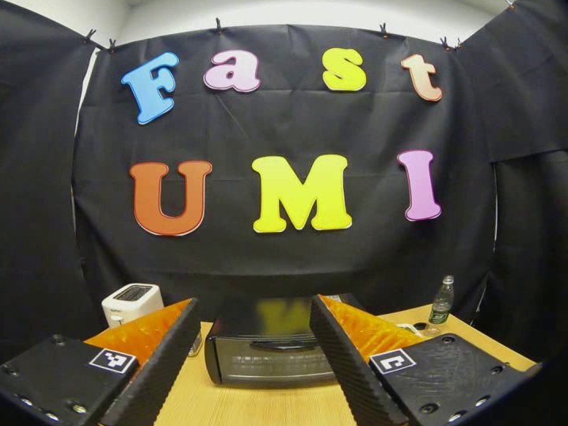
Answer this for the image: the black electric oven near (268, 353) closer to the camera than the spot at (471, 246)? Yes.
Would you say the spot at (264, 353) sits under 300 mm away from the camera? No.
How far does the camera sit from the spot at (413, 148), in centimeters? 82.7 cm.
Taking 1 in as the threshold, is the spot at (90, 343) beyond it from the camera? Yes.
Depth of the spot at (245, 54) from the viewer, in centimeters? 79.8 cm.
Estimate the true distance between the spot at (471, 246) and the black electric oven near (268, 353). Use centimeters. 86.2 cm.
